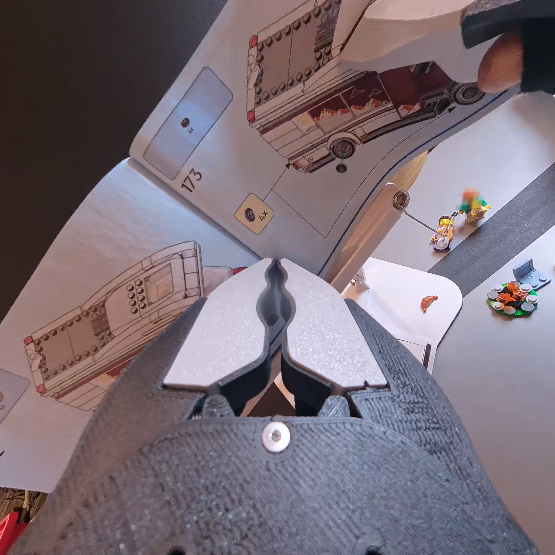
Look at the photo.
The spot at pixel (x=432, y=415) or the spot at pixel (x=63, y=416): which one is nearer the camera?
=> the spot at pixel (x=432, y=415)
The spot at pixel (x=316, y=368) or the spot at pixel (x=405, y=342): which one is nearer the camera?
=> the spot at pixel (x=316, y=368)
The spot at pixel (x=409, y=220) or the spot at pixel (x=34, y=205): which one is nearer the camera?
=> the spot at pixel (x=34, y=205)
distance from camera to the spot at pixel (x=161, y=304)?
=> about 132 millimetres
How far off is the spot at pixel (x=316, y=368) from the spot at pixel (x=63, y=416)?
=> about 155 millimetres
